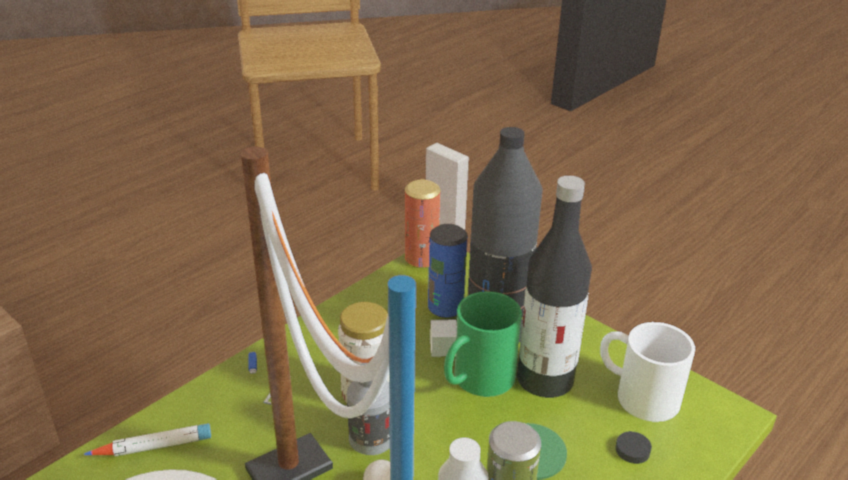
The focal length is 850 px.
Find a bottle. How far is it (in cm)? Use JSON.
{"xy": [555, 300], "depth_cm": 100.6}
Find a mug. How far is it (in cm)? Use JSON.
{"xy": [484, 349], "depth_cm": 105.1}
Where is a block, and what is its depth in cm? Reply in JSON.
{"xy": [442, 336], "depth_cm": 114.0}
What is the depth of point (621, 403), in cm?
108.8
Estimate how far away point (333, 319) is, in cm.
122.0
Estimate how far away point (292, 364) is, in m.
1.141
